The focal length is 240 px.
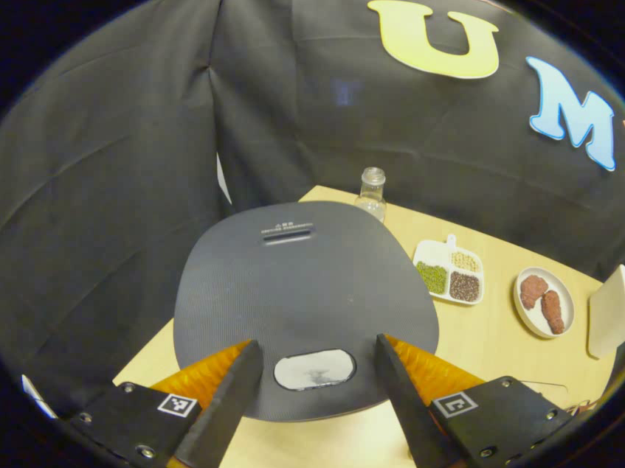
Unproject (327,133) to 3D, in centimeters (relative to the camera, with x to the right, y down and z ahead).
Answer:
(4.0, -32.2, 60.4)

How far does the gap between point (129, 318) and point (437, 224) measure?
3.552ft

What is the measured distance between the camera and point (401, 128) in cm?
51.1

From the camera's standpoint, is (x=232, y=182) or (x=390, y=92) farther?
(x=232, y=182)

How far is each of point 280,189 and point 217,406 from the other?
31.04 inches

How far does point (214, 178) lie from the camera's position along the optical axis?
76.4 cm

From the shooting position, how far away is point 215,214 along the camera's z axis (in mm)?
822

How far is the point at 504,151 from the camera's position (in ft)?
1.350

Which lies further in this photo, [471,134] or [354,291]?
[471,134]

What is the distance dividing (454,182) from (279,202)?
589 millimetres

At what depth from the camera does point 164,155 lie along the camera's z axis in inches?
23.05

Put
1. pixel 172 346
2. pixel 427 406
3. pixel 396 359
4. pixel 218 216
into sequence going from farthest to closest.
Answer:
pixel 218 216 → pixel 172 346 → pixel 396 359 → pixel 427 406

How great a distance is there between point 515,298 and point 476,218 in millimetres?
312

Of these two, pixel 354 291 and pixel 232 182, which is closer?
pixel 354 291

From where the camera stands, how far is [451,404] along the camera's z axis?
0.178 feet

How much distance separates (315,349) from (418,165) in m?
0.577

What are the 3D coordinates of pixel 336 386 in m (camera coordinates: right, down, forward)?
(0.015, 0.117, 0.128)

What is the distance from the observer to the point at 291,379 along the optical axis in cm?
13.3

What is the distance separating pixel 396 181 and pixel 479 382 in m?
0.622

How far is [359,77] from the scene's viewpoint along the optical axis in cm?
46.1

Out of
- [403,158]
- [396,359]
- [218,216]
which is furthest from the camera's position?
[218,216]

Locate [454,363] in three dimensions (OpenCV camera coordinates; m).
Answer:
(0.228, 0.235, 0.274)

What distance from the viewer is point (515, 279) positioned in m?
0.398
